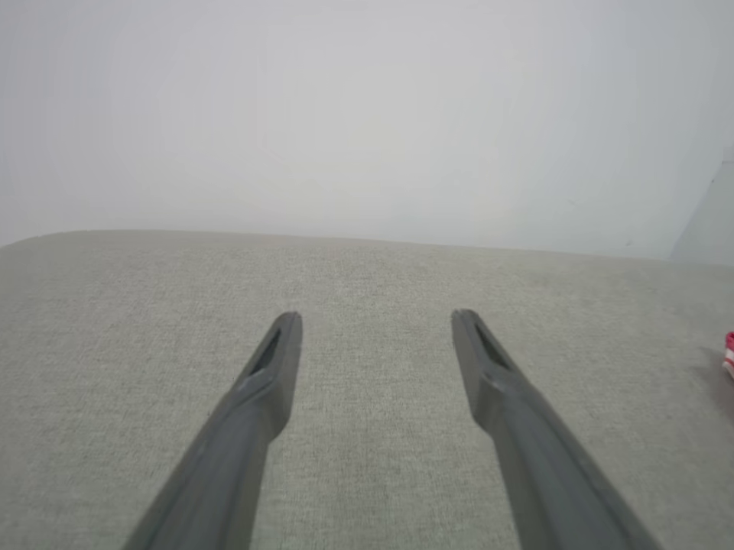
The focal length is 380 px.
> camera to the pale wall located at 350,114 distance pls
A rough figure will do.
Depth: 20 in.
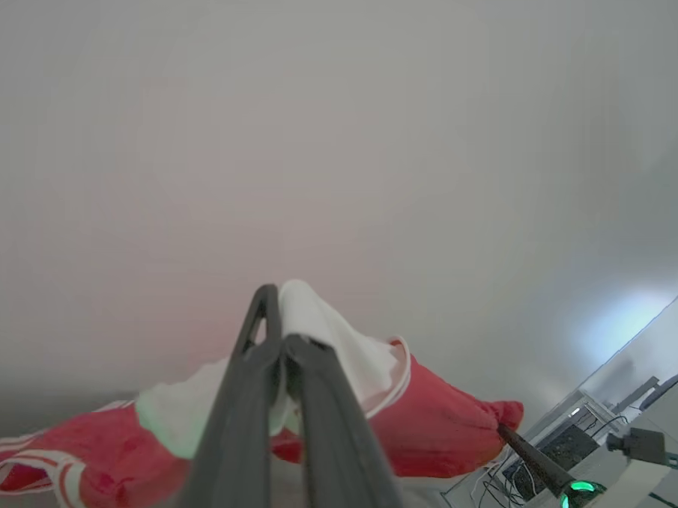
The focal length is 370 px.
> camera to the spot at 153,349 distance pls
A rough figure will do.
Depth: 14 in.
